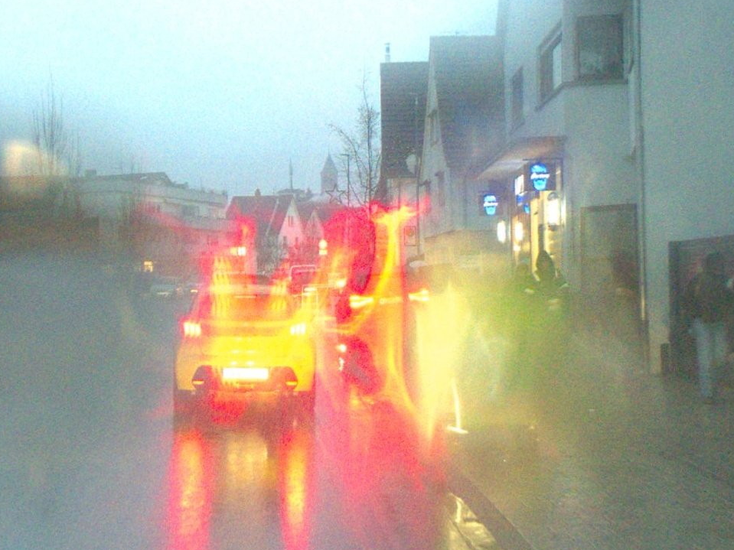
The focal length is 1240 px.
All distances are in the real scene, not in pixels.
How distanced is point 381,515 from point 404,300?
1738 centimetres

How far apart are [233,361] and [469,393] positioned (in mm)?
4004

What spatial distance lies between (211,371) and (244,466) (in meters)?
1.10

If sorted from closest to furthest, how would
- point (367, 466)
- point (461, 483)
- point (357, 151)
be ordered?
1. point (461, 483)
2. point (367, 466)
3. point (357, 151)

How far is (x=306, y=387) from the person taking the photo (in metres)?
14.2

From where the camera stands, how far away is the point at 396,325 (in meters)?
25.5

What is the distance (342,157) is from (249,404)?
17503 mm

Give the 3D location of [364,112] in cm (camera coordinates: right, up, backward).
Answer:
(-7, 388, -3115)

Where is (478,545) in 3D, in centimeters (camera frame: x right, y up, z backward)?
(95, -221, -1066)

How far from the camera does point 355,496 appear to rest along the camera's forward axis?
29.5 ft

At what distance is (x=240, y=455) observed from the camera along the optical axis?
550 inches

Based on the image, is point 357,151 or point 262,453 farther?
point 357,151

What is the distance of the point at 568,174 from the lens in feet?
77.6

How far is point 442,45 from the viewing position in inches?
1863

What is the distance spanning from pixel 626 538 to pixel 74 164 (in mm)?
32694

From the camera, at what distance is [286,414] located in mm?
13958

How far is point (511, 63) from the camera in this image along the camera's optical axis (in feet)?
102

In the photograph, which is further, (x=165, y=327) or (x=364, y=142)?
(x=364, y=142)

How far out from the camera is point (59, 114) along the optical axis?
3800 centimetres

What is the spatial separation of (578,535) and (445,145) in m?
37.1

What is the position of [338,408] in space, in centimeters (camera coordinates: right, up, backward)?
(-33, -149, -1441)

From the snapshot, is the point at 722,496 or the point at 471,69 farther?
the point at 471,69

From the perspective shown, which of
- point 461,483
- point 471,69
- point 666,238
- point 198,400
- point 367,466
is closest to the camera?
point 461,483
